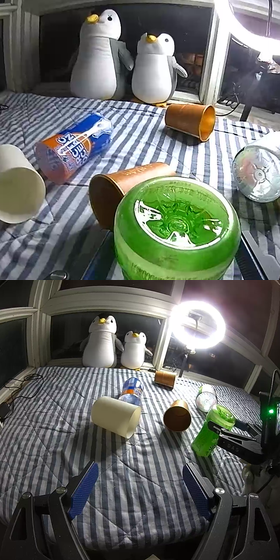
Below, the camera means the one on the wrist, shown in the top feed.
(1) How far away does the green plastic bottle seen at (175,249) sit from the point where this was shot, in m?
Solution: Roughly 0.077 meters
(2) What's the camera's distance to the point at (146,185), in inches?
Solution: Roughly 4.3 inches
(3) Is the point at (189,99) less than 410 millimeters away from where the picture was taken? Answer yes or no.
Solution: No
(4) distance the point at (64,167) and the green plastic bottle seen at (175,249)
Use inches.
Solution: Roughly 8.8 inches
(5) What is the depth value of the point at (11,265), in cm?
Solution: Roughly 17.2 centimeters
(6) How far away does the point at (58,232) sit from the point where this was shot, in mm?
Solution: Roughly 218 millimeters
